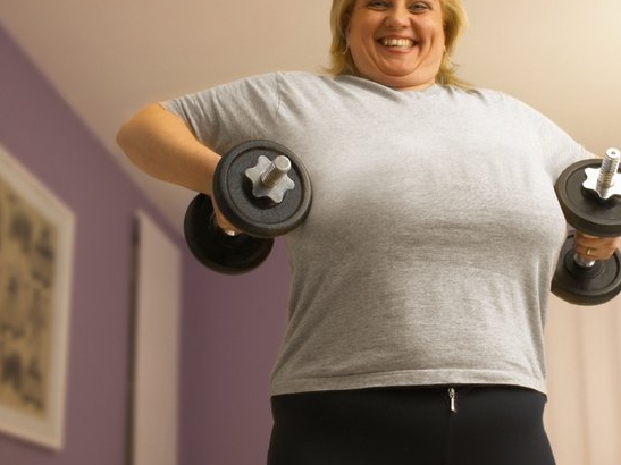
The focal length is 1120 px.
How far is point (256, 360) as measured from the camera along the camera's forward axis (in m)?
5.55

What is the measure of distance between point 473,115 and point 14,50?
2896mm

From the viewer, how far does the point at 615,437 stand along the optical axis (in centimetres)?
518

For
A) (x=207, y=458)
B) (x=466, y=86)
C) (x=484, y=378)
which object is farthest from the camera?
(x=207, y=458)

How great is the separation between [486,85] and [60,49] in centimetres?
156

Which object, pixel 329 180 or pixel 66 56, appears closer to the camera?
pixel 329 180

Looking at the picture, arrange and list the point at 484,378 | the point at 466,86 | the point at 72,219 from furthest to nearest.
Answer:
the point at 72,219
the point at 466,86
the point at 484,378

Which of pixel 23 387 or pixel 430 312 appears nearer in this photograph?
pixel 430 312

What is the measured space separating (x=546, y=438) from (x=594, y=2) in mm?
2733

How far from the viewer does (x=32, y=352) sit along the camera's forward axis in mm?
3736

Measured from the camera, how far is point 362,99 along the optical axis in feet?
3.85

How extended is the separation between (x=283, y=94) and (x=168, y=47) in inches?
108

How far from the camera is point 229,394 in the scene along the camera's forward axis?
5527 millimetres

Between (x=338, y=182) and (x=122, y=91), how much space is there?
3.18 metres

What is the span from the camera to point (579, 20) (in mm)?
3678

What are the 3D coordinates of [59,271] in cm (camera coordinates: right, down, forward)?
(-89, 14, 404)

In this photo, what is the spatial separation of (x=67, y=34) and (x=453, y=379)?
118 inches

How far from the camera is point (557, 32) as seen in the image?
3.76m

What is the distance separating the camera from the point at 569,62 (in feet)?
13.1

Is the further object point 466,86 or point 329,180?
point 466,86

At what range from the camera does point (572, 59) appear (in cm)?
397

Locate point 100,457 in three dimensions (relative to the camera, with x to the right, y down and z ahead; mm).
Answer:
(-833, 895, 4495)

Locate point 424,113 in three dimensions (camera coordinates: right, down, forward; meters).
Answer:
(0.12, -0.12, 1.16)
